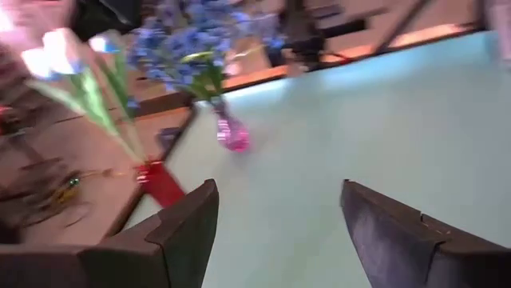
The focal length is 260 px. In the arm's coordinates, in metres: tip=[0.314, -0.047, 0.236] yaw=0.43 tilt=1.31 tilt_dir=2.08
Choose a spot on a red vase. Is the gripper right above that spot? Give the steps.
Red vase: at (156, 181)
Where the gripper would land: below the picture
Gap right in the picture ≈ -0.236 m
Gap up in the picture ≈ 0.238 m
Picture right, in the arm's axes = (cos(yaw), sin(yaw)) = (cos(0.43), sin(0.43)) = (0.909, 0.417)
Picture up, in the arm's axes = (-sin(yaw), cos(yaw)) = (-0.417, 0.909)
Move = gap right · picture right + gap up · picture up = -0.236 · (0.909, 0.417) + 0.238 · (-0.417, 0.909) = (-0.314, 0.118) m
New position = tip + move = (0.314, -0.047) + (-0.314, 0.118) = (0.000, 0.071) m
Distance to move = √((-0.314)² + 0.118²) = 0.335 m
Lined up (within 0.02 m)? 0.335 ≥ 0.02, so no
